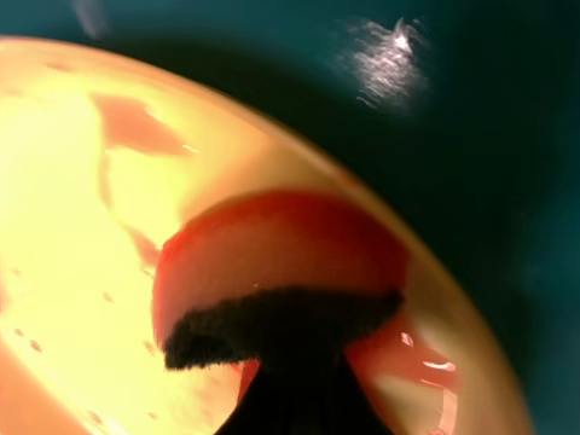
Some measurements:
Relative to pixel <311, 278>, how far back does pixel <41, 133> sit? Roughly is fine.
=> 2 centimetres
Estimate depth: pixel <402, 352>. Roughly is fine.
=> 9 centimetres
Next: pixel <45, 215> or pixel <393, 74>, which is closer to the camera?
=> pixel <393, 74>
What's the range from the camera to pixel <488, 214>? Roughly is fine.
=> 7 centimetres
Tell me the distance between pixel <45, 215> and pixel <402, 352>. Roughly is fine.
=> 11 centimetres
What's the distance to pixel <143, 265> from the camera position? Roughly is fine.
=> 11 centimetres
